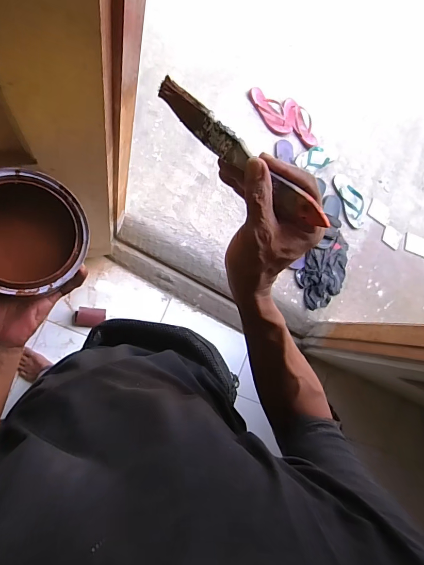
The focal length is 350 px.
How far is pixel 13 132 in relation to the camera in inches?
16.00

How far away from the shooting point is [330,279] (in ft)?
4.59

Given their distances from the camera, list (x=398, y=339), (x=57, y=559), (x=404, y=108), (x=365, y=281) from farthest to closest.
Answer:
1. (x=404, y=108)
2. (x=365, y=281)
3. (x=398, y=339)
4. (x=57, y=559)

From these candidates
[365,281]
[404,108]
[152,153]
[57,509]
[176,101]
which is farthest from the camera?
[404,108]

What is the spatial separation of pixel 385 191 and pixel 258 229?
1.48 meters

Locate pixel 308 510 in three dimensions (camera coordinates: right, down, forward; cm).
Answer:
(7.0, 16.6, 25.6)

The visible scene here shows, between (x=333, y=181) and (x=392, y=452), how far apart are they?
142.7 centimetres

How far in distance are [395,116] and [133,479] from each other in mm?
1916

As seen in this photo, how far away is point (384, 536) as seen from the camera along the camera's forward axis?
24.7 cm

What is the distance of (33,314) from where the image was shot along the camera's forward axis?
1.264ft

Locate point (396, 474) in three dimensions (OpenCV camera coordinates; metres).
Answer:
(0.968, 1.006, 1.858)

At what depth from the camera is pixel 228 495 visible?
0.808 ft

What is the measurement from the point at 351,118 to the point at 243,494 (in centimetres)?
173.9

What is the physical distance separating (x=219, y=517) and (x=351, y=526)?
0.10 metres

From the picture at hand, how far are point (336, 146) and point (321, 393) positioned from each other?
1.38m

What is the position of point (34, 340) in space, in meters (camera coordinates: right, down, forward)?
(-0.644, 0.210, 1.245)

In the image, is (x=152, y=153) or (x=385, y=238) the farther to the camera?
(x=385, y=238)

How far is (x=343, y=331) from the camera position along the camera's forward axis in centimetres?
123.3

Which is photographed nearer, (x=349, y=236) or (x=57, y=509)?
(x=57, y=509)

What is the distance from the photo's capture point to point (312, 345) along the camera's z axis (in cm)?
140.6

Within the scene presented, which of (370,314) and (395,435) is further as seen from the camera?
(395,435)

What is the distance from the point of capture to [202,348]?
1.723 ft

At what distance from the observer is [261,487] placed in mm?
261
